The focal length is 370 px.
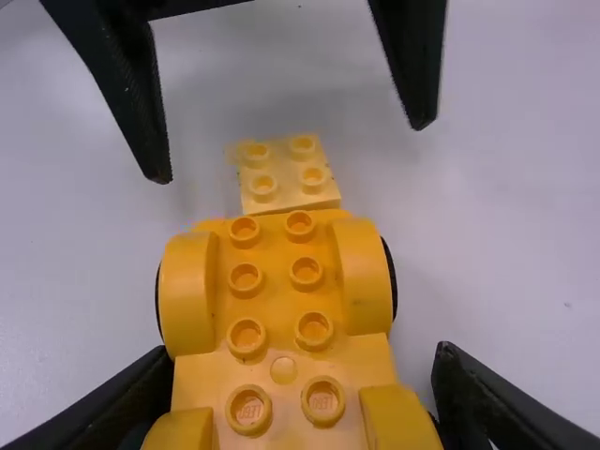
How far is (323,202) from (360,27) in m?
0.17

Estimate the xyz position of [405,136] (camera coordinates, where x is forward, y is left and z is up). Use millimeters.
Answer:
(165, -47, 42)

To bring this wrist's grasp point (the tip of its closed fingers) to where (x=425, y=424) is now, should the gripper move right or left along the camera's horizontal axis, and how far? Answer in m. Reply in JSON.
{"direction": "right", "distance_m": 0.022}

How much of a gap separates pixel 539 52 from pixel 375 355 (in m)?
0.21

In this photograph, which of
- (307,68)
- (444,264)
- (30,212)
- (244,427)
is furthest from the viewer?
(307,68)

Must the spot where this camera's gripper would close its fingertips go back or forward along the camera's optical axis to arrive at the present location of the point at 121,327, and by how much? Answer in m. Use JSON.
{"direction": "forward", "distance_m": 0.018}

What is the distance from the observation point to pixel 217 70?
20.6 cm

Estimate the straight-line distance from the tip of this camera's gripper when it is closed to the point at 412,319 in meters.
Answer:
0.04

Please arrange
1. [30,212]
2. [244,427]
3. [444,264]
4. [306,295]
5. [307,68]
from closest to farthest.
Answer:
1. [244,427]
2. [306,295]
3. [444,264]
4. [30,212]
5. [307,68]

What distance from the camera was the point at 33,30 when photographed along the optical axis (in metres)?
0.25

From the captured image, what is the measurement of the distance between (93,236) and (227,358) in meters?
0.08

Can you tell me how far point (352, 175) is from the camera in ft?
0.49

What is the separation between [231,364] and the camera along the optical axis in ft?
0.28

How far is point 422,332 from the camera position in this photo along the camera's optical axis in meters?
0.11

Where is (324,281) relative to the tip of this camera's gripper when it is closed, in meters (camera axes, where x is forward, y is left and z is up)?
(0.001, -0.006, 0.021)

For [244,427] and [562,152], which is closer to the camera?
[244,427]

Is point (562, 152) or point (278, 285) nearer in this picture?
point (278, 285)

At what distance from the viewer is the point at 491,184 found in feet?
0.48

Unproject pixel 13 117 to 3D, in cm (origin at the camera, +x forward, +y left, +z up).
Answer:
(18.4, 14.5, 5.6)

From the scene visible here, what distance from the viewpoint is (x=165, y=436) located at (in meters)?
0.07

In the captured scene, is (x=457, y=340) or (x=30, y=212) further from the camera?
(x=30, y=212)

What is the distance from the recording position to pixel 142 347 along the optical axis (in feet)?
0.36

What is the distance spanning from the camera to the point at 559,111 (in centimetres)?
17.4

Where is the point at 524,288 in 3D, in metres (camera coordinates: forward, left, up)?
(0.117, -0.072, -0.019)

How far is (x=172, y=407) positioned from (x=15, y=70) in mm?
234

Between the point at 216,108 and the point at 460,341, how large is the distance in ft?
0.49

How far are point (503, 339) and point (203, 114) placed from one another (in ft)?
0.52
